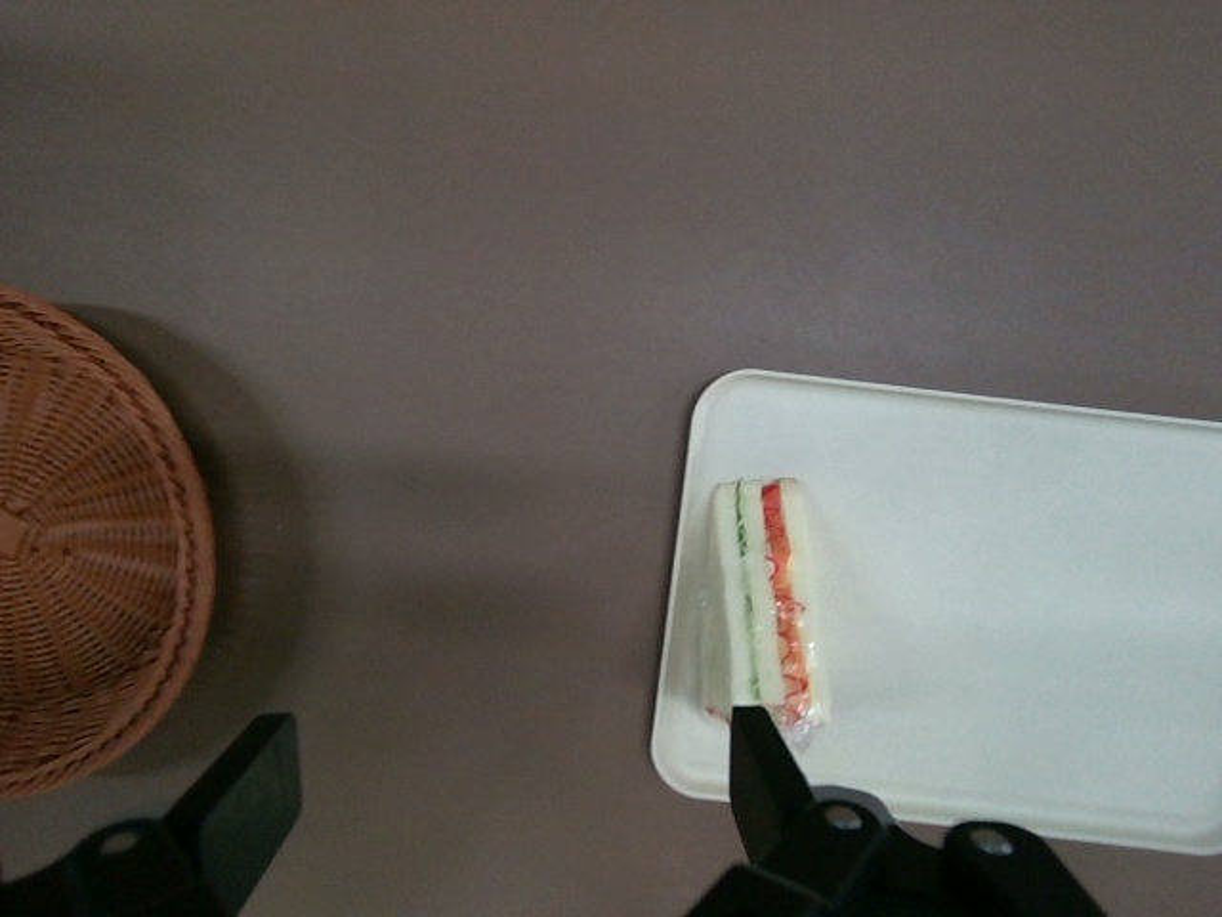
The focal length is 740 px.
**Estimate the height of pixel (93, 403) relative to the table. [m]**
approx. 0.015 meters

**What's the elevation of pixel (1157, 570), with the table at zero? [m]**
approx. 0.000 meters

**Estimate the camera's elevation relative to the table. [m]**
approx. 0.448 meters

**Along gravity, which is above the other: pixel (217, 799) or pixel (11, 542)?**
pixel (217, 799)

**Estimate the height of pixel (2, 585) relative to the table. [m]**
approx. 0.018 meters

